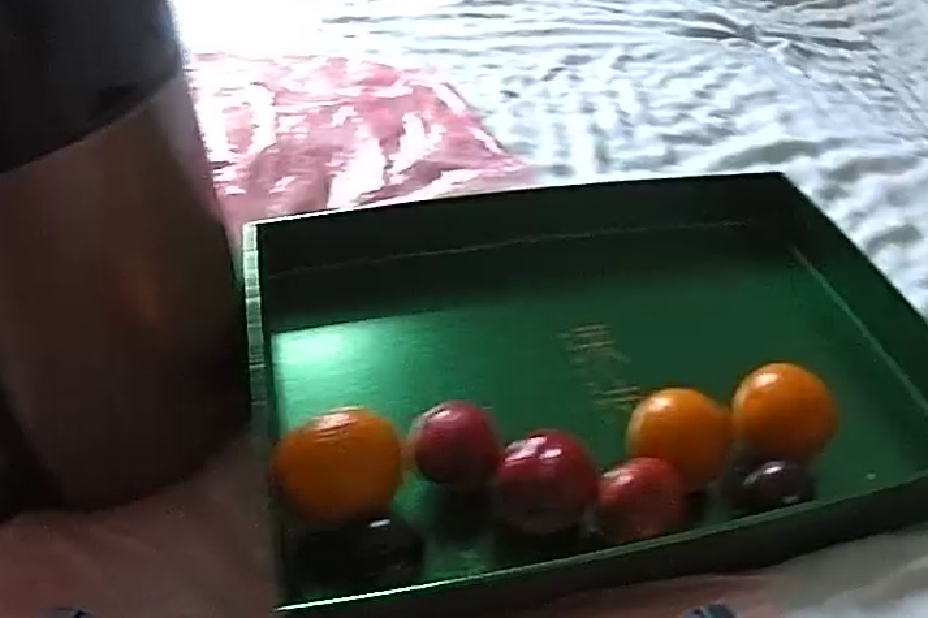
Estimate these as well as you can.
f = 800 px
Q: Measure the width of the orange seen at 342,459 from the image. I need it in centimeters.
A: About 4.4 centimetres
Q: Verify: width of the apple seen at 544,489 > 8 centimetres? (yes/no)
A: No
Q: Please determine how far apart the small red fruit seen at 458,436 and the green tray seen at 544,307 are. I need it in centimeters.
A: About 11.8 centimetres
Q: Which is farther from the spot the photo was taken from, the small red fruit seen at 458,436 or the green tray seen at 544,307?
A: The green tray
